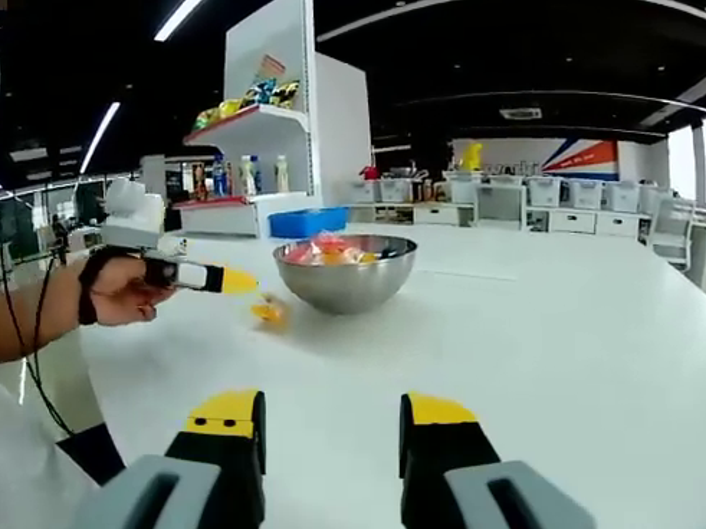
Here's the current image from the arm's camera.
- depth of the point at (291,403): 236 mm
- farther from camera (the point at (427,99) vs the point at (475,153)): the point at (427,99)
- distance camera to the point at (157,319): 400 mm
